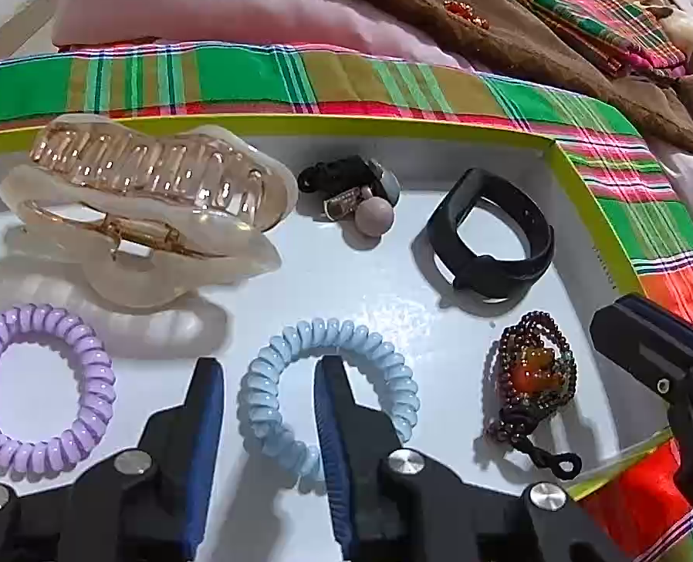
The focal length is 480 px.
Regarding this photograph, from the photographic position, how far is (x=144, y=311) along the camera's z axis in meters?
0.144

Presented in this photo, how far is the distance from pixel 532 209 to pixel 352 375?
119mm

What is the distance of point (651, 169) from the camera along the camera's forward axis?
1.015ft

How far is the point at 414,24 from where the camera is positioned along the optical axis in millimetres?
355

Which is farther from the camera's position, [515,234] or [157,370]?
[515,234]

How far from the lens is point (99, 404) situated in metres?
0.122

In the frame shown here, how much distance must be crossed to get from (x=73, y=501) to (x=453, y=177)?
196 mm

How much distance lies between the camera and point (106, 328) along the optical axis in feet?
0.450

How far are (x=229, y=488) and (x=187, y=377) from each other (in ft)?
0.121

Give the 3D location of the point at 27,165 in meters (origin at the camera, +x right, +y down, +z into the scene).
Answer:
(-0.088, -0.032, 0.108)

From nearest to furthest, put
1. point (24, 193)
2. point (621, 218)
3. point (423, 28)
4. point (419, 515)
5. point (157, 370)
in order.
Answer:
point (419, 515) < point (24, 193) < point (157, 370) < point (621, 218) < point (423, 28)

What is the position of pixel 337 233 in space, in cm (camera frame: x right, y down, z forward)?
(-0.3, -1.8, 18.3)

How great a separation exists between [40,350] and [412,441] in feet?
0.403

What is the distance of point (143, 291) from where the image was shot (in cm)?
14.1

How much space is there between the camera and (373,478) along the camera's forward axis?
0.080 metres

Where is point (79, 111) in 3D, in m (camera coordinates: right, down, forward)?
(-0.120, -0.077, 0.181)

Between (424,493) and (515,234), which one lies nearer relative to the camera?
(424,493)

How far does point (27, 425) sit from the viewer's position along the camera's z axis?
4.45 inches

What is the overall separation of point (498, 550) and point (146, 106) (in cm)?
21.2

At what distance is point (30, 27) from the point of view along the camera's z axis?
0.888 m

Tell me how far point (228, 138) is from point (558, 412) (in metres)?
0.157

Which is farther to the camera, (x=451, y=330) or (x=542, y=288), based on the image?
(x=542, y=288)

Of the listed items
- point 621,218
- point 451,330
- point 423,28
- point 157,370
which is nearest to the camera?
point 157,370
